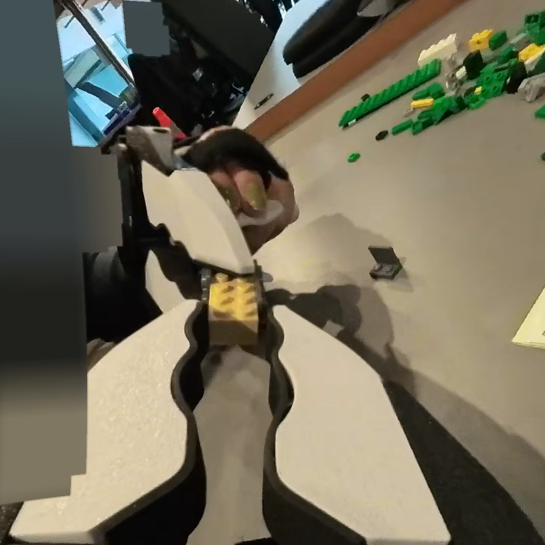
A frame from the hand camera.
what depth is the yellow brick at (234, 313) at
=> 0.130 m
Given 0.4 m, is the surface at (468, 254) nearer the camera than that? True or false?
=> True
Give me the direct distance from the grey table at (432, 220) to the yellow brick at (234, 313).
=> 0.171 m
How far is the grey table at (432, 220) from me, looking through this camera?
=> 0.259 m
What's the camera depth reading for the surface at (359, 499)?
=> 0.064 m
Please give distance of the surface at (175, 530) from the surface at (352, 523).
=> 0.030 m
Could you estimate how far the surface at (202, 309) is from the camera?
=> 0.122 m
